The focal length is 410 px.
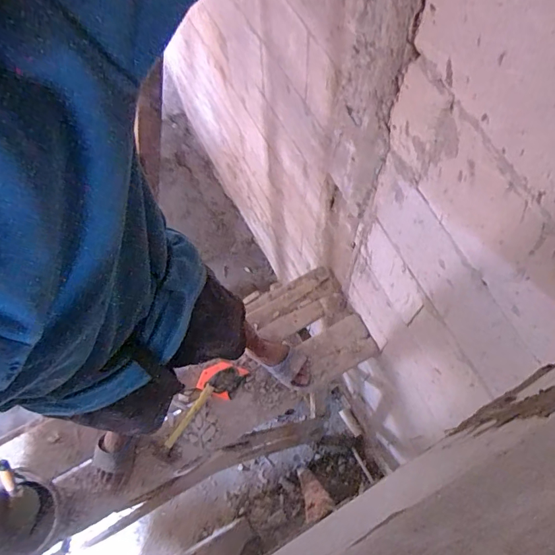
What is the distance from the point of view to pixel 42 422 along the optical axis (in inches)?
54.61

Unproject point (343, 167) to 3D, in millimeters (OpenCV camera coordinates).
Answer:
(171, -271, 1074)

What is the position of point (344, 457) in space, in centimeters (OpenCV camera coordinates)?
(41.6, 110.9, 237.8)

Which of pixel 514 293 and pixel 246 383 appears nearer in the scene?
pixel 514 293

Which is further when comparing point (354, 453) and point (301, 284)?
point (354, 453)

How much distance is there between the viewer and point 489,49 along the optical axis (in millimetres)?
562

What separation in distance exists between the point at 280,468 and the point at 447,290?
6.484ft

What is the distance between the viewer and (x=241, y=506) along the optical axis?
2.328 meters

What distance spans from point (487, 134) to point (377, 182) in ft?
1.207

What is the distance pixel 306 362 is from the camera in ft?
4.661

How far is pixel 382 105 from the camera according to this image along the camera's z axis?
2.723ft

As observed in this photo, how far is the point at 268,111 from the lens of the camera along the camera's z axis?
162.8 centimetres

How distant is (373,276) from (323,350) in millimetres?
366

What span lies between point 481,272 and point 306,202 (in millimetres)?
940

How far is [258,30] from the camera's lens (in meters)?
1.370

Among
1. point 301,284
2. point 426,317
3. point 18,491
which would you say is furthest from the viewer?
point 301,284

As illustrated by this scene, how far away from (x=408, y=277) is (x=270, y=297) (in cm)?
65.9

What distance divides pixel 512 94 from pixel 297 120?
885 millimetres

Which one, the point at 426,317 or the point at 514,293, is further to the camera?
the point at 426,317

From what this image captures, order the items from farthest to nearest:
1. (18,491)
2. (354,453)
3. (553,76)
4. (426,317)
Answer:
1. (354,453)
2. (18,491)
3. (426,317)
4. (553,76)

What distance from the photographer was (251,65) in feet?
5.206

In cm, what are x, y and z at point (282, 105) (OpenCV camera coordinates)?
(2.3, -55.6, 144.8)

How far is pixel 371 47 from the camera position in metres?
0.779
